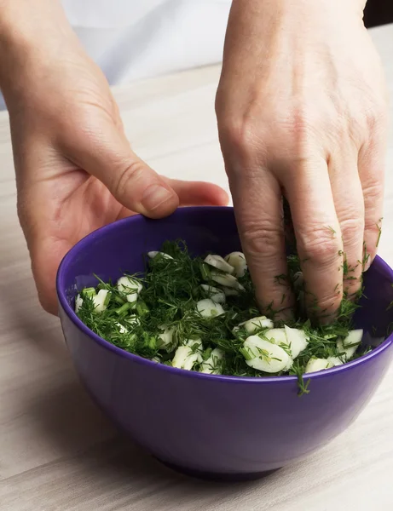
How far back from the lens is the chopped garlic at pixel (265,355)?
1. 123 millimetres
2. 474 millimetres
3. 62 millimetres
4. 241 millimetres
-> 2
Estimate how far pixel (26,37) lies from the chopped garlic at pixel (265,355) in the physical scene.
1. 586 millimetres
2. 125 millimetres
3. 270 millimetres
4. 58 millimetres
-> 3
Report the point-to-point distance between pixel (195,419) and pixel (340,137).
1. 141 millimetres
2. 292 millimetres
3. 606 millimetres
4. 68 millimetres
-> 1
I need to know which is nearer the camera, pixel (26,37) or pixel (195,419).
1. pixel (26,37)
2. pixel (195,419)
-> 2
